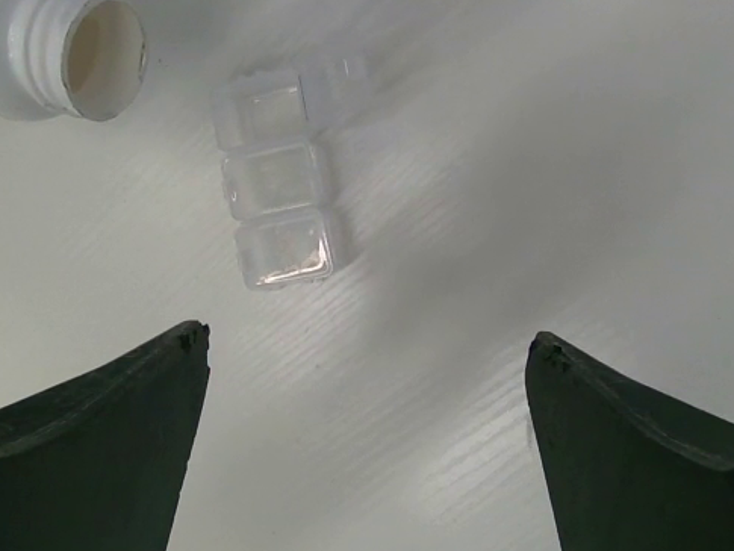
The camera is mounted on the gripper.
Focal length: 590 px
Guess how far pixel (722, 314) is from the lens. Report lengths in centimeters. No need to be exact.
23 centimeters
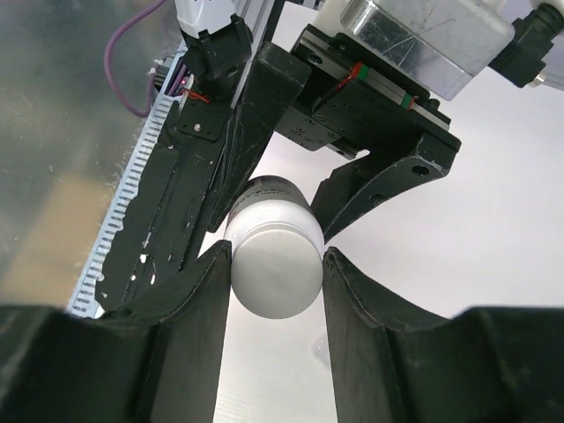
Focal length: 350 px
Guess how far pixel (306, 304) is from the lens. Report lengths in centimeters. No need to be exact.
15 centimeters
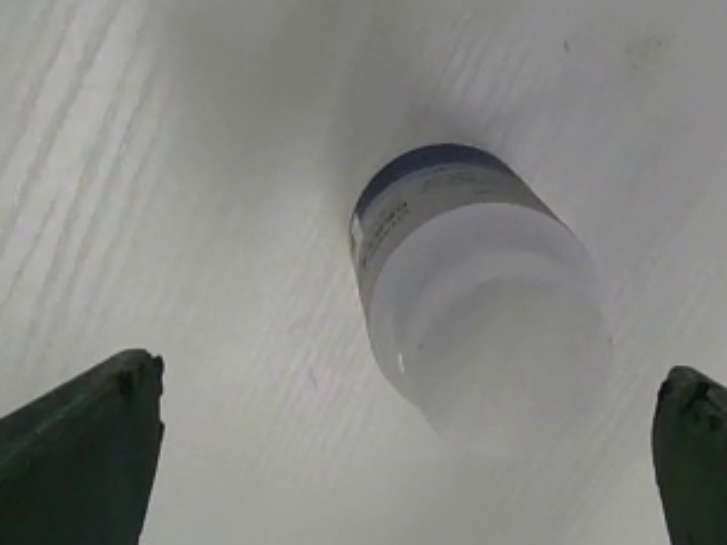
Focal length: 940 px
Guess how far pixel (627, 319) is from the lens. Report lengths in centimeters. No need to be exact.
27 centimeters
